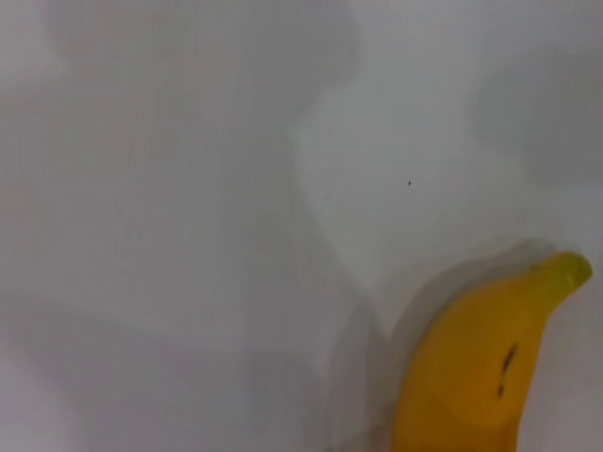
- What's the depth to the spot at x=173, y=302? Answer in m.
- 0.184 meters
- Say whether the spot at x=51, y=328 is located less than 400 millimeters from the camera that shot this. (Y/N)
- Y
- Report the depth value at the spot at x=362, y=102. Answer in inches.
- 7.6 inches
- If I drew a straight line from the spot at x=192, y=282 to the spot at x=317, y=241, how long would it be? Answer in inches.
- 1.7 inches
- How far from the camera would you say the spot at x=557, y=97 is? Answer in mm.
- 204 millimeters
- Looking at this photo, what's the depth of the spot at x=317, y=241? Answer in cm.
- 19.1 centimeters
